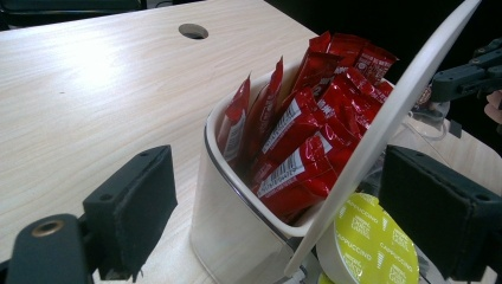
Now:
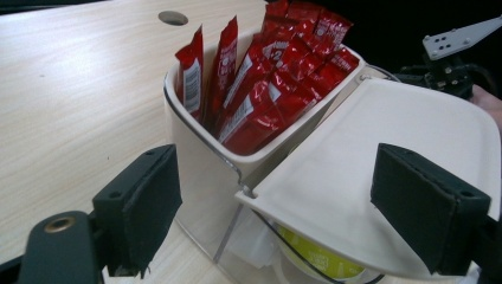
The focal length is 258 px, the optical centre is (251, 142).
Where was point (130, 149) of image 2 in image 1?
hidden
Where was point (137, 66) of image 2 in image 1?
[158, 83]
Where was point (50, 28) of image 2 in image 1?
[71, 42]
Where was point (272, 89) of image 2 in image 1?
[323, 142]
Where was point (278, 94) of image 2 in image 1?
[329, 147]
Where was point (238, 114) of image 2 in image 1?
[284, 169]
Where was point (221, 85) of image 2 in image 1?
[262, 129]
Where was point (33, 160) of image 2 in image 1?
[52, 186]
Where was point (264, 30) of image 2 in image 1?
[307, 67]
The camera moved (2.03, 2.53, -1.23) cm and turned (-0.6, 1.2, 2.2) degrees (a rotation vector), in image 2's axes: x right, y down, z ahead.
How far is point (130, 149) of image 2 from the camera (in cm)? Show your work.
In image 1: hidden, so can't triangulate
Depth by eye ≈ 25.6 cm
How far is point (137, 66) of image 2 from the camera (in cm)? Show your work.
In image 1: (158, 83)
Lens distortion: small
Without the rotation = (158, 83) rotated by (0.6, -1.2, -2.2) degrees = (149, 83)
Shift in y = 83 - 66 = 17 px
Pixels from centre = 83 - 142 = -59 px
Depth = (focal length × move down - pixels from centre × move ahead) / shift = (258 × 2.53 - (-59) × (-1.23)) / 17 = (652.74 - 72.57) / 17 = 580.17 / 17 = 34.1 cm
